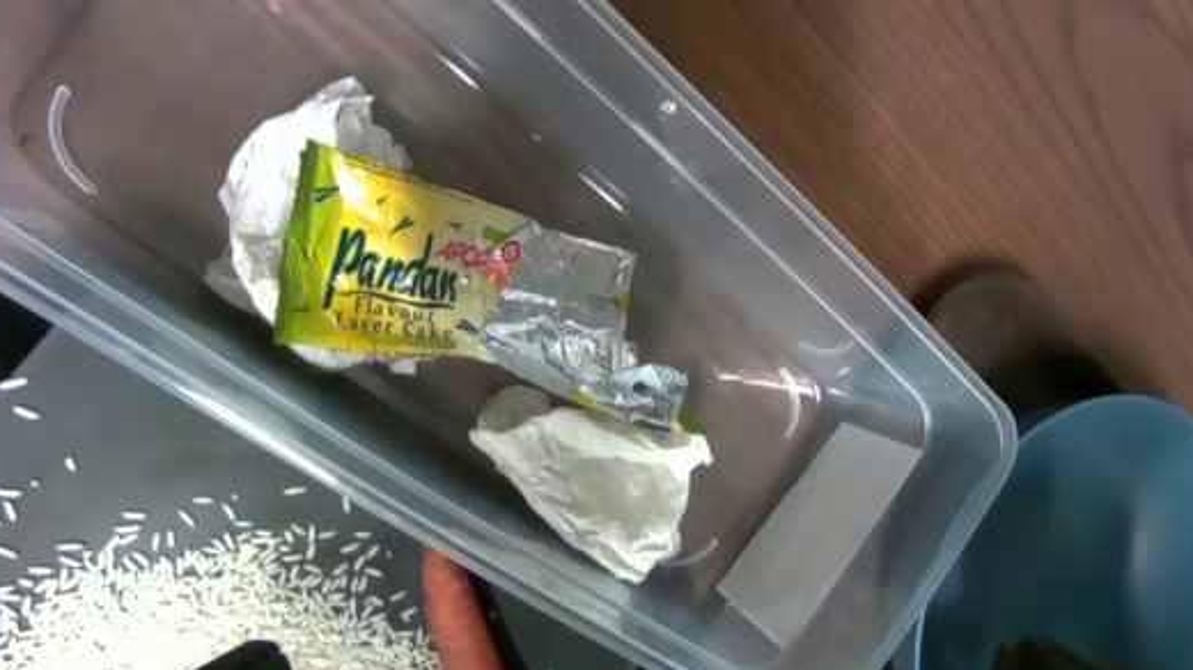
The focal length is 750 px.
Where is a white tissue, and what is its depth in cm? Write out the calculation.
Pixel: (599, 471)
Edge pixels: (470, 433), (682, 515)
Apparent size = √((682 - 470)² + (515 - 433)²) = 227 px
True size ≈ 8.2 cm
Distance from the camera = focal length × true size / apparent size = 750 × 8.2 / 227 = 27.1 cm
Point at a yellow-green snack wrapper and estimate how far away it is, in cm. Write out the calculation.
Pixel: (400, 251)
Edge pixels: (285, 240), (502, 287)
Apparent size = √((502 - 285)² + (287 - 240)²) = 222 px
True size ≈ 6.6 cm
Distance from the camera = focal length × true size / apparent size = 750 × 6.6 / 222 = 22.3 cm
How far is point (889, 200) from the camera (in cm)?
33.2
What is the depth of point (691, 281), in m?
0.305
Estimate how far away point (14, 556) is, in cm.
23.8
